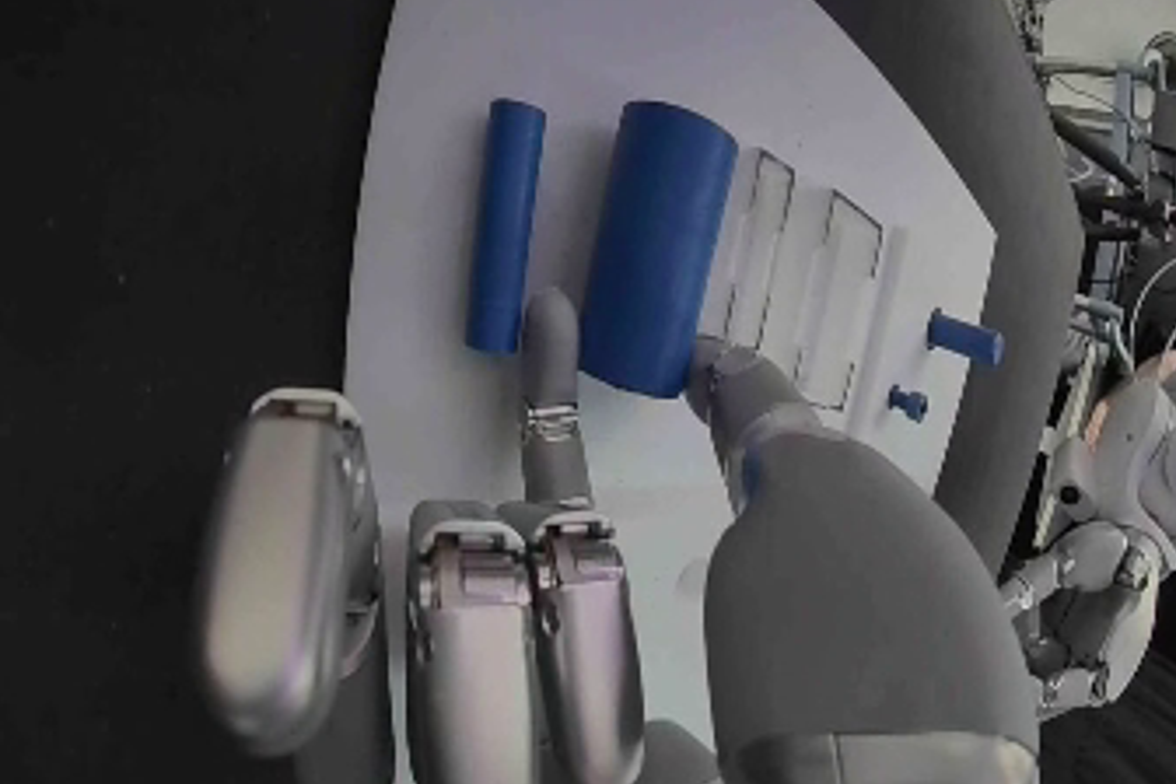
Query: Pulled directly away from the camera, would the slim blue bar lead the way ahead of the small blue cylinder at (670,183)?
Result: Yes
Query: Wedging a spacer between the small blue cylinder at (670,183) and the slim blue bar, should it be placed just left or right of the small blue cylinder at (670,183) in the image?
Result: Right
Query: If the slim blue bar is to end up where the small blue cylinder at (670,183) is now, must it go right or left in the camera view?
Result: Left
